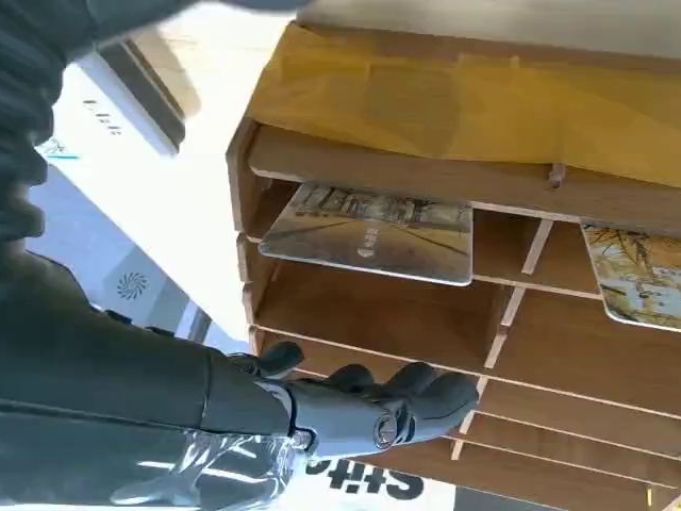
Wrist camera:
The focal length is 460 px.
* **pixel of the card:** (369,230)
* **the point at (424,355) observed depth:** 0.195 m.
* **the point at (384,236) depth from viewpoint:** 0.127 m.
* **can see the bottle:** False.
